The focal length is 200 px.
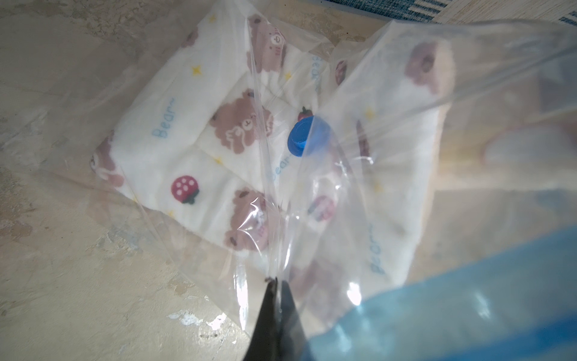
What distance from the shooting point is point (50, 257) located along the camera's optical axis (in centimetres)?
22.9

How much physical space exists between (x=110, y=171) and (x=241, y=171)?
0.155m

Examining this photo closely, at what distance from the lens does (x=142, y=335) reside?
9.62 inches

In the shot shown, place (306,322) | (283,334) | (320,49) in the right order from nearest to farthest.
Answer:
(283,334)
(306,322)
(320,49)

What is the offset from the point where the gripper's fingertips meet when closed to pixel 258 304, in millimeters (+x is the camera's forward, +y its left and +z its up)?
(182, 35, -114)

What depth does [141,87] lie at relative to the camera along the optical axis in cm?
26.6

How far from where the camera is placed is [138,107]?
0.261 meters

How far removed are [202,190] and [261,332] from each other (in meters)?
0.227

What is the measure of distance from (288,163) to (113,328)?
0.283 meters

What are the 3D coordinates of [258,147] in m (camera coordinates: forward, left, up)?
(0.283, 0.036, 0.038)

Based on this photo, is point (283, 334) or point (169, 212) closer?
point (283, 334)

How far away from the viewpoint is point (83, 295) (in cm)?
23.4

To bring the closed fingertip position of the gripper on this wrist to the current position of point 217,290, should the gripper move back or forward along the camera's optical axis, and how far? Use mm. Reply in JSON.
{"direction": "forward", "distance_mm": 173}

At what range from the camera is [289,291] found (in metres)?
0.084

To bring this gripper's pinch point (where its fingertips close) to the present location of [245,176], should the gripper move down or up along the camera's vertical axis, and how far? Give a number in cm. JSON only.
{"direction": "up", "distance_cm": 5.1}

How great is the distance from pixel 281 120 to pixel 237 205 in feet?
0.423

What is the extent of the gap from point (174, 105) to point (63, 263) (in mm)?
215

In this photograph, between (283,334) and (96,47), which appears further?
(96,47)

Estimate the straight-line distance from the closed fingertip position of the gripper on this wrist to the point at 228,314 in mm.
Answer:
225

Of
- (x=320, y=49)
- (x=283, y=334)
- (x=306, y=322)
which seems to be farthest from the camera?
(x=320, y=49)

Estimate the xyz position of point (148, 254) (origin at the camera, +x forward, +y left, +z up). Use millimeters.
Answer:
(253, 170, -91)

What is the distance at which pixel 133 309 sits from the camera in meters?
0.245

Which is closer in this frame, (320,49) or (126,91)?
(126,91)

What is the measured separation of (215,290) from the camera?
0.267 metres

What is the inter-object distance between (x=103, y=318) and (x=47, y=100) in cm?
25.2

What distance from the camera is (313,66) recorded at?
324mm

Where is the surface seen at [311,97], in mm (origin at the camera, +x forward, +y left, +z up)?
(310, -43, 115)
